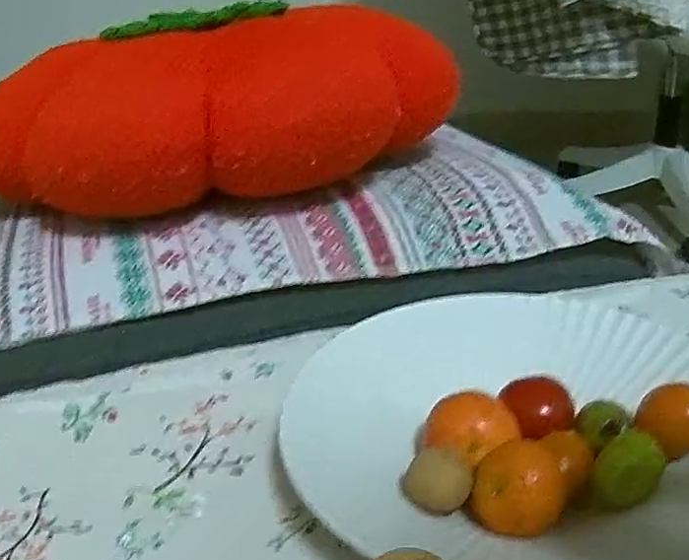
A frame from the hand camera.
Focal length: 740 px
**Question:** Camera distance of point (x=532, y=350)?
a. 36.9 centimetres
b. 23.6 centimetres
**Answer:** a.

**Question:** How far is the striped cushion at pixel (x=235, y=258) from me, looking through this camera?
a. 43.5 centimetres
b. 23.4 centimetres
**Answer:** a.

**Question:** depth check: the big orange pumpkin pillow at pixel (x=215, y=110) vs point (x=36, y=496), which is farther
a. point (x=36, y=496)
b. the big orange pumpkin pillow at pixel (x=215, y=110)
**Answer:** b.

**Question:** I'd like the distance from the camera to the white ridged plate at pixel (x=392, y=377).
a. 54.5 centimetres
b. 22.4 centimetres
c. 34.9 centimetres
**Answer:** c.

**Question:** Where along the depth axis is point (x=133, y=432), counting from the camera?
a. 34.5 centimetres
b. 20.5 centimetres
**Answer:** a.

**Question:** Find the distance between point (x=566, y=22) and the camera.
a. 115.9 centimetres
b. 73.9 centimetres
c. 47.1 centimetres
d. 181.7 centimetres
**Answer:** a.

